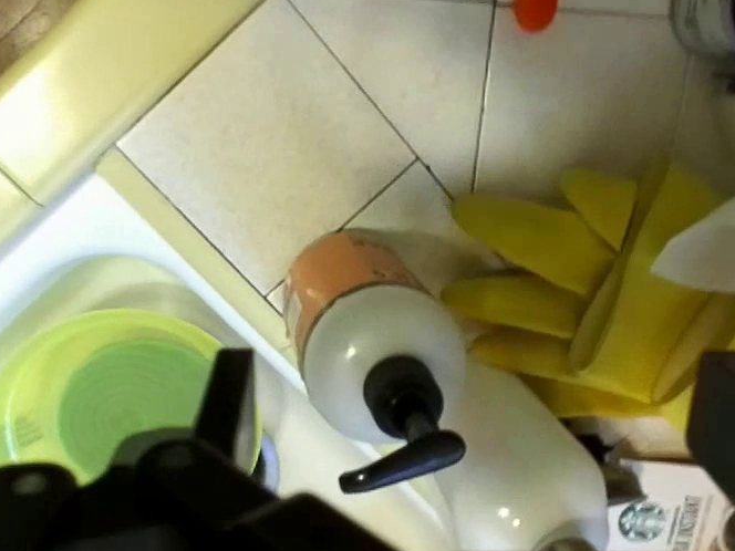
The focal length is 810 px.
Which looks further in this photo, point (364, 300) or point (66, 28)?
point (66, 28)

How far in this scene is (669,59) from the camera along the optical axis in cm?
43.0

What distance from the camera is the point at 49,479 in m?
0.105

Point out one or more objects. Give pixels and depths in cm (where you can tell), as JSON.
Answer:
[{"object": "silver pump", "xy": [570, 549]}, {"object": "orange label", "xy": [335, 270], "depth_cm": 36.2}, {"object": "small jar", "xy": [708, 4], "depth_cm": 39.5}, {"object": "coffee box", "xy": [670, 508], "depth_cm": 48.8}, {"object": "green bowl", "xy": [134, 405], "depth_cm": 55.0}]

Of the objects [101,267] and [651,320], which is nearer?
[651,320]

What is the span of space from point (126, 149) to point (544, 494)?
0.812 feet

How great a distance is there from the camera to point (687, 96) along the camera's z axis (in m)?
0.438

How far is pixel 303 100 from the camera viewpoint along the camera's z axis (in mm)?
399

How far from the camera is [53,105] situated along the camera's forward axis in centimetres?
37.1

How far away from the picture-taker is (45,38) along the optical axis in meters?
0.367

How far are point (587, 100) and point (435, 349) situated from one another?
0.181 m

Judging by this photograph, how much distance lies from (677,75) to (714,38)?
0.118ft

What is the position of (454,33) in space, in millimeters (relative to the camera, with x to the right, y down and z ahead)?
(42, -118, 404)

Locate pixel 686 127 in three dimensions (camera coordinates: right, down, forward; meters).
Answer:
(0.167, -0.078, 0.443)

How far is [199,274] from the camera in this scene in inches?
16.76

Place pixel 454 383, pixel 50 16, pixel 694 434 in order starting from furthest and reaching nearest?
pixel 50 16, pixel 454 383, pixel 694 434

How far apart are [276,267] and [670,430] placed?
9.97 inches

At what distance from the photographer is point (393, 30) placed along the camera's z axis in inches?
15.66
